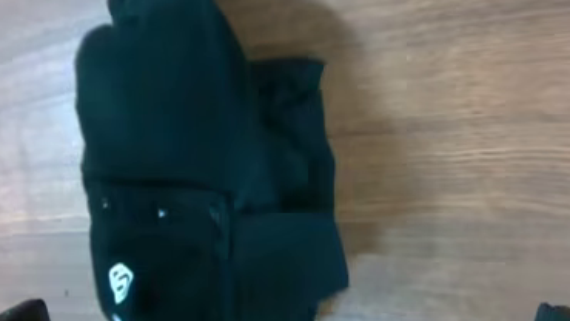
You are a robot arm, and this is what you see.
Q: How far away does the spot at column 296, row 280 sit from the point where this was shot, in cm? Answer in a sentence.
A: In this image, the depth of the spot at column 296, row 280 is roughly 25.7cm.
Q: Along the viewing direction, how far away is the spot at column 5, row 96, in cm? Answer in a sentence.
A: The spot at column 5, row 96 is at a depth of 43.6cm.
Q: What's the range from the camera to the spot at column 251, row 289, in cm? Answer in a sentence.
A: The camera depth at the spot at column 251, row 289 is 26.1cm.
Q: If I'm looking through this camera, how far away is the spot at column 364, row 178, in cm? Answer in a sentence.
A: In camera coordinates, the spot at column 364, row 178 has a depth of 29.9cm.
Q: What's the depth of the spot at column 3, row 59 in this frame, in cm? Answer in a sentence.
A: The depth of the spot at column 3, row 59 is 43.6cm.
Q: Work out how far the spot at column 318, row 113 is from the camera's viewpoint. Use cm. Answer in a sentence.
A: From where the picture was taken, the spot at column 318, row 113 is about 30.0cm away.
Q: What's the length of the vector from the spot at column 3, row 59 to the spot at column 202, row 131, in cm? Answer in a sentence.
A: The spot at column 3, row 59 and the spot at column 202, row 131 are 26.7cm apart.
